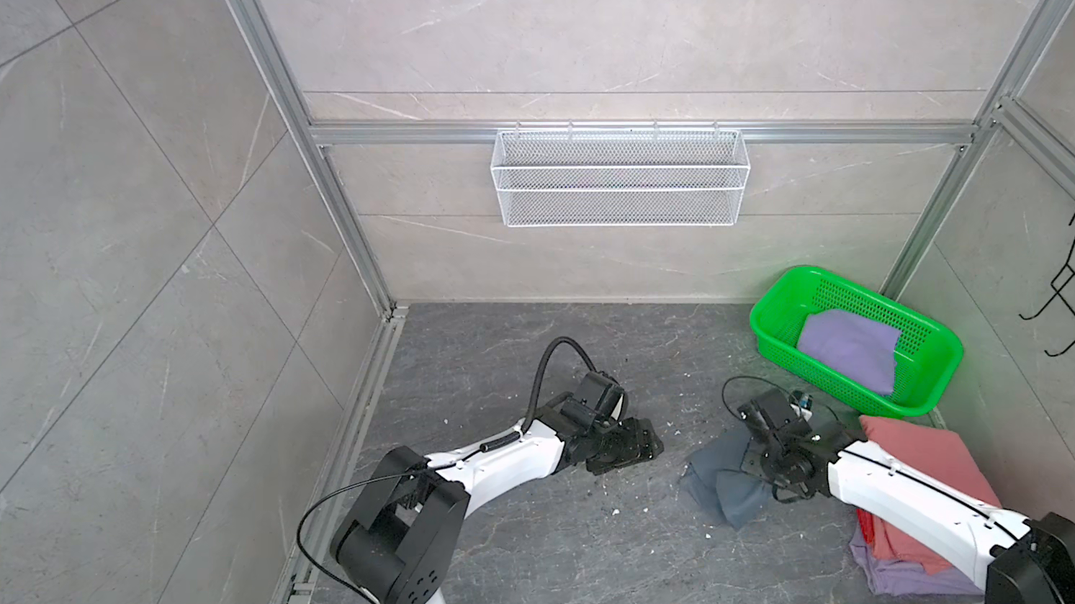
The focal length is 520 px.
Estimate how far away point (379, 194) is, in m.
1.043
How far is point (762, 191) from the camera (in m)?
1.044
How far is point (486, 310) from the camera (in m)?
1.216
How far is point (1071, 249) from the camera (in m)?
0.761
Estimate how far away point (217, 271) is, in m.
0.746
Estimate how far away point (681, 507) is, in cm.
92.0
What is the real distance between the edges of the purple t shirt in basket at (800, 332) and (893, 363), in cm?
19.4
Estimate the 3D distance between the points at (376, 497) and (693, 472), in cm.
58.7
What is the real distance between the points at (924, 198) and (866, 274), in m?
0.206
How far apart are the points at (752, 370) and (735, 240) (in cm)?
28.4
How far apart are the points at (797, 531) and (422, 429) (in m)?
0.714
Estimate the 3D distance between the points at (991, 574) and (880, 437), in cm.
51.8
